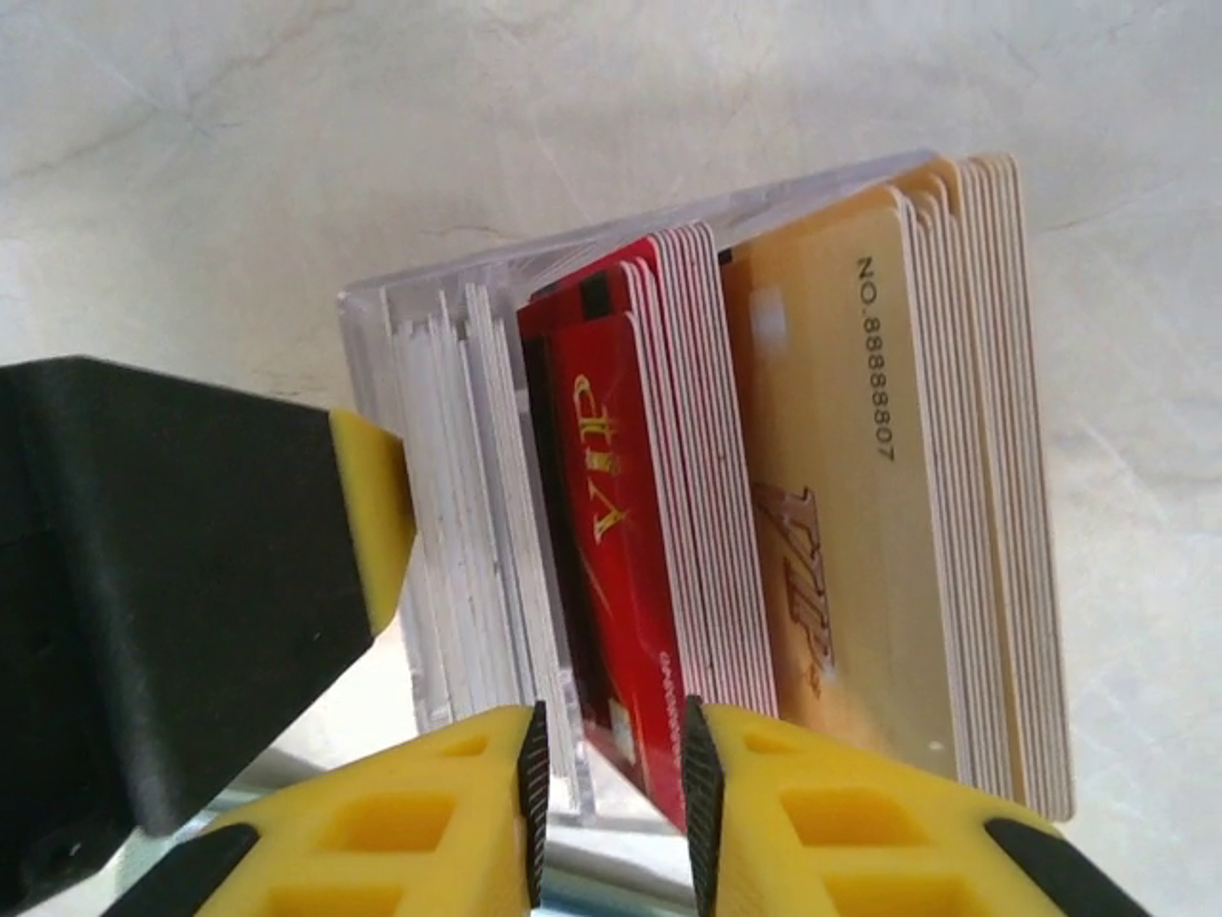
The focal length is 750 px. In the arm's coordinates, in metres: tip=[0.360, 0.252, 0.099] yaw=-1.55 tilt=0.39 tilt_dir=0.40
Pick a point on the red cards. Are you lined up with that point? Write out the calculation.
Red cards: pixel (631, 535)
Where the gripper would land: (636, 674)
Error right in the picture ≈ -0.001 m
Error up in the picture ≈ 0.022 m
Picture right, in the arm's axes = (cos(yaw), sin(yaw)) = (cos(-1.55), sin(-1.55)) = (0.021, -1.000)
Picture up, in the arm's axes = (-sin(yaw), cos(yaw)) = (1.000, 0.021)
Move = error right × picture right + error up × picture up = -0.001 × (0.021, -1.000) + 0.022 × (1.000, 0.021) = (0.022, 0.001) m
Goal = tip + move = (0.360, 0.252) + (0.022, 0.001) = (0.382, 0.253) m
Distance to move = √(0.022² + 0.001²) = 0.022 m
Lined up (within 0.02 m)? 0.022 ≥ 0.02, so no
